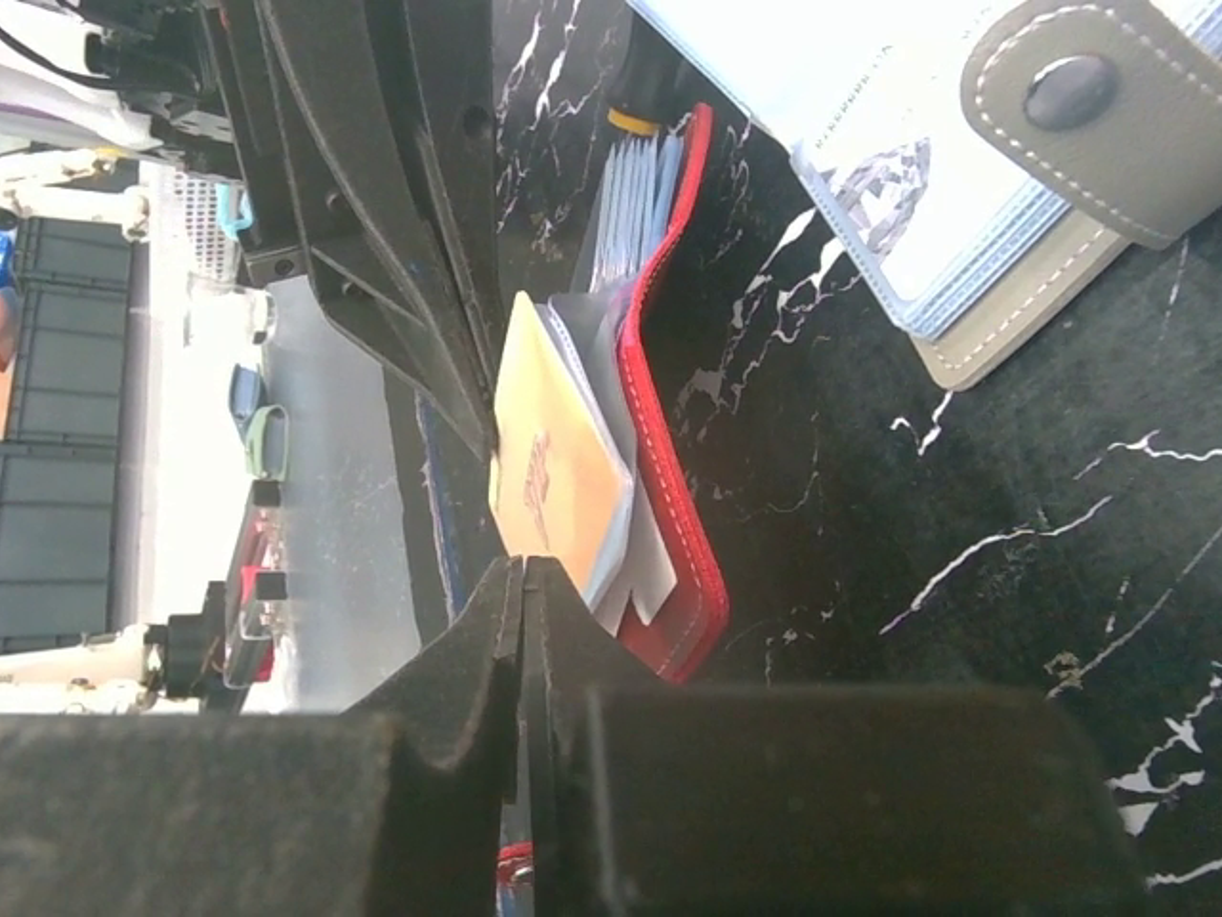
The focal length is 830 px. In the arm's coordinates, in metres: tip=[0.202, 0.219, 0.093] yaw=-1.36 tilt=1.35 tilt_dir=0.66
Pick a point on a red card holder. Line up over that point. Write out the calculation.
Red card holder: pixel (673, 644)
Going straight down, the gripper lands at: (640, 570)
Error right in the picture ≈ 0.007 m
Error up in the picture ≈ -0.015 m
Picture right, in the arm's axes = (cos(yaw), sin(yaw)) = (cos(-1.36), sin(-1.36)) = (0.209, -0.978)
Picture up, in the arm's axes = (-sin(yaw), cos(yaw)) = (0.978, 0.209)
Move = error right * picture right + error up * picture up = 0.007 * (0.209, -0.978) + (-0.015) * (0.978, 0.209) = (-0.013, -0.010) m
Target = tip + move = (0.202, 0.219) + (-0.013, -0.010) = (0.189, 0.209) m
Distance to move = sqrt((-0.013)^2 + (-0.010)^2) = 0.016 m
Lined up before moving (within 0.02 m)? 0.016 < 0.02, so yes
